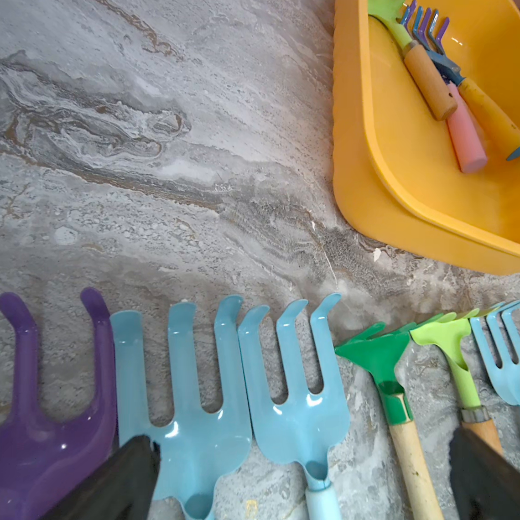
would 13 cm of forward travel leave the gripper short of the pink handle
True or false? Answer: true
How far to the left or right of where the gripper is pointing is the pink handle? Answer: 17.5 cm to the right
What's the vertical misalignment between the gripper heading and the pink handle, seen in the wrist cam? Answer: 6.5 cm up
